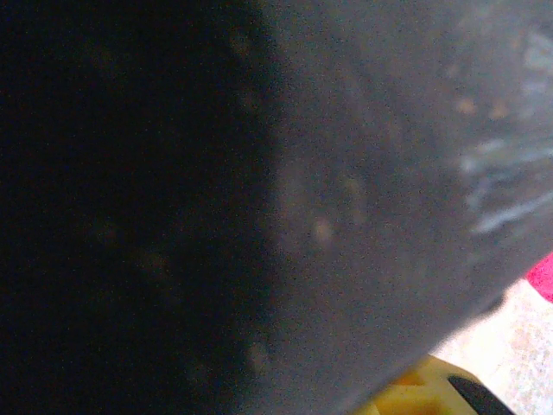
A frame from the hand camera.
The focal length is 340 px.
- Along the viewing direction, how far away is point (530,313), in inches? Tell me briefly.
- Point (530,313) sits about 12.3 inches away.
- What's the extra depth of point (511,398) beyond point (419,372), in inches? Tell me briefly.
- Roughly 9.1 inches.
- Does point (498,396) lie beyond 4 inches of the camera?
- yes
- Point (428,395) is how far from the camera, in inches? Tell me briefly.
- Somewhere near 2.3 inches.
